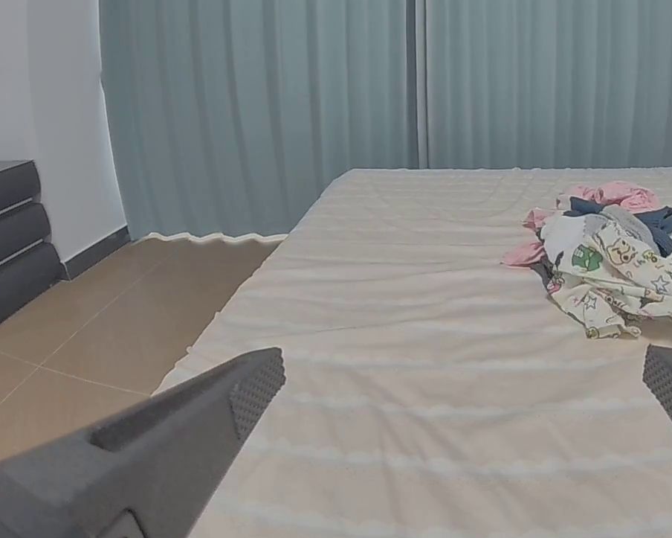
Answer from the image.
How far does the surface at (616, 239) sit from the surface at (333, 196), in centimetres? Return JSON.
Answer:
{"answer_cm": 84.9}
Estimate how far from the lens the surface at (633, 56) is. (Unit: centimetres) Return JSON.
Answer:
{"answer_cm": 113.8}
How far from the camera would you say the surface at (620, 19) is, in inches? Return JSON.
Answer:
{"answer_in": 42.6}
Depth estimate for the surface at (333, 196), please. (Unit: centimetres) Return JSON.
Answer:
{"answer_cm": 118.8}
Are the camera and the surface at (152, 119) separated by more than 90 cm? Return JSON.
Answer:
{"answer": true}
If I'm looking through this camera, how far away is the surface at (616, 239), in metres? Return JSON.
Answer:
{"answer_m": 0.482}
